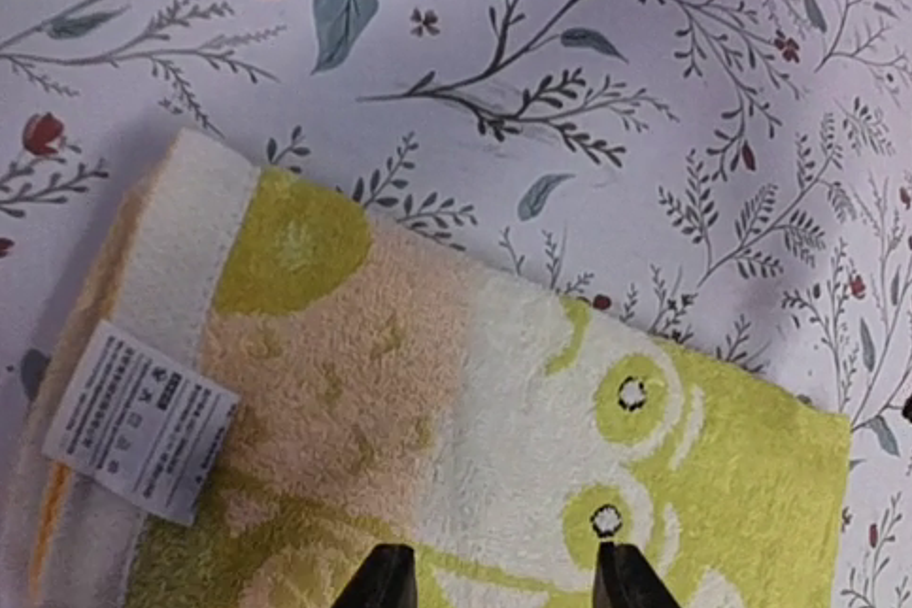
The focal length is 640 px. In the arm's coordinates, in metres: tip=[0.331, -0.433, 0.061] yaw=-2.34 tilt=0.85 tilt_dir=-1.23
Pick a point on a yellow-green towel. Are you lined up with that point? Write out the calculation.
Yellow-green towel: at (454, 410)
Where the gripper would land if lowered vertically: (415, 532)
Gap right in the image: about 0.008 m
Gap up in the image: about 0.027 m
Image right, in the arm's axes = (cos(yaw), sin(yaw)) = (cos(-2.34), sin(-2.34)) = (-0.696, -0.718)
Image up, in the arm's axes = (-sin(yaw), cos(yaw)) = (0.718, -0.696)
Move = gap right * image right + gap up * image up = 0.008 * (-0.696, -0.718) + 0.027 * (0.718, -0.696) = (0.014, -0.025) m
New position = tip + move = (0.331, -0.433) + (0.014, -0.025) = (0.345, -0.458) m
Distance to move = sqrt(0.014^2 + (-0.025)^2) = 0.029 m
Lined up (within 0.02 m)? 0.029 >= 0.02, so no
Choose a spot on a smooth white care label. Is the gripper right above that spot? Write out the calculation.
Smooth white care label: at (142, 420)
Where the gripper would land if lowered vertically: (415, 532)
Gap right in the image: about -0.059 m
Gap up in the image: about 0.021 m
Image right, in the arm's axes = (cos(yaw), sin(yaw)) = (cos(-2.34), sin(-2.34)) = (-0.696, -0.718)
Image up, in the arm's axes = (-sin(yaw), cos(yaw)) = (0.718, -0.696)
Move = gap right * image right + gap up * image up = -0.059 * (-0.696, -0.718) + 0.021 * (0.718, -0.696) = (0.056, 0.028) m
New position = tip + move = (0.331, -0.433) + (0.056, 0.028) = (0.387, -0.405) m
Distance to move = sqrt(0.056^2 + 0.028^2) = 0.063 m
Lined up (within 0.02 m)? 0.063 >= 0.02, so no
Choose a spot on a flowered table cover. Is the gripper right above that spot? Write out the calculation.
Flowered table cover: at (620, 48)
Where the gripper would land if lowered vertically: (415, 532)
Gap right in the image: about 0.077 m
Gap up in the image: about 0.155 m
Image right, in the arm's axes = (cos(yaw), sin(yaw)) = (cos(-2.34), sin(-2.34)) = (-0.696, -0.718)
Image up, in the arm's axes = (-sin(yaw), cos(yaw)) = (0.718, -0.696)
Move = gap right * image right + gap up * image up = 0.077 * (-0.696, -0.718) + 0.155 * (0.718, -0.696) = (0.058, -0.163) m
New position = tip + move = (0.331, -0.433) + (0.058, -0.163) = (0.389, -0.596) m
Distance to move = sqrt(0.058^2 + (-0.163)^2) = 0.173 m
Lined up (within 0.02 m)? 0.173 >= 0.02, so no
